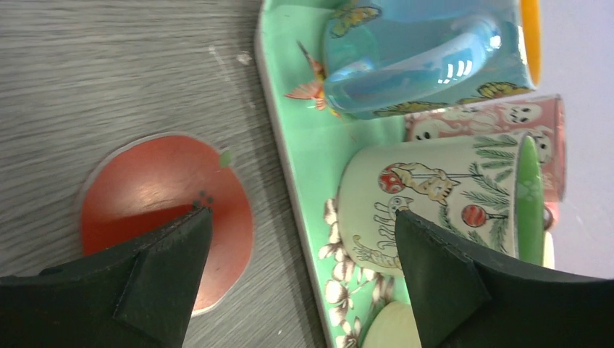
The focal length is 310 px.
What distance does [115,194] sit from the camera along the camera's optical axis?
0.126 metres

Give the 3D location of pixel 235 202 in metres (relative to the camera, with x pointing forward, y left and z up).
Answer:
(0.168, 0.038, -0.014)

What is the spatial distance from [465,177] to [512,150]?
2.7 cm

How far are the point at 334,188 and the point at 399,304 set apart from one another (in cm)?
12.5

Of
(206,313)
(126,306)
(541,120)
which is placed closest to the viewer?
(126,306)

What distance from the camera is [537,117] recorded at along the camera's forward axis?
231 mm

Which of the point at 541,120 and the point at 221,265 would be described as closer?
the point at 221,265

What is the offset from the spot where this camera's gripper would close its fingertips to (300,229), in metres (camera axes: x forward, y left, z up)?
(0.045, 0.002, -0.015)

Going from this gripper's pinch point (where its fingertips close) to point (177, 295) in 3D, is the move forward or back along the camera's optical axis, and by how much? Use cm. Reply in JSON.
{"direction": "back", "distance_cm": 3.9}

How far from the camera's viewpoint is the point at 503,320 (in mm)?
67

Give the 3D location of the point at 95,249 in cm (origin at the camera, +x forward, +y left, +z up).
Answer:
(12.0, 8.2, -2.9)

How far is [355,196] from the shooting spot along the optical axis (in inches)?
8.46

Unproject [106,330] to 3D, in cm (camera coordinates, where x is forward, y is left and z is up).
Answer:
(7.2, 4.7, -3.6)

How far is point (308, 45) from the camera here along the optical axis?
0.675ft

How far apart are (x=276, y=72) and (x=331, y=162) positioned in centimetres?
7.3

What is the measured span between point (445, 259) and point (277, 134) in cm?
11.5

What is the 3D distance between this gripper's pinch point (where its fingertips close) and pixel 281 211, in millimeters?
45

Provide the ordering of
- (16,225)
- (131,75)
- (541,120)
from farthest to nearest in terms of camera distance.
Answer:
1. (541,120)
2. (131,75)
3. (16,225)

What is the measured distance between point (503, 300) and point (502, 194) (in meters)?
0.105

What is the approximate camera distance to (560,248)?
18.67 inches

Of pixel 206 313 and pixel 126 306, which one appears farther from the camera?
pixel 206 313

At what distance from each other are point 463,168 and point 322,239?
0.099 metres

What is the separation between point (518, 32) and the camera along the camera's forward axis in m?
0.138

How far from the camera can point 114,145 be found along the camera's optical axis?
0.126 meters

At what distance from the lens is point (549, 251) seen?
1.058ft

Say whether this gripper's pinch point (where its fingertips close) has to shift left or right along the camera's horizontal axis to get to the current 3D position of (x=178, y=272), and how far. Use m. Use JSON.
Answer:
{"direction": "left", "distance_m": 0.043}

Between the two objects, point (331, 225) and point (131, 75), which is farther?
point (331, 225)
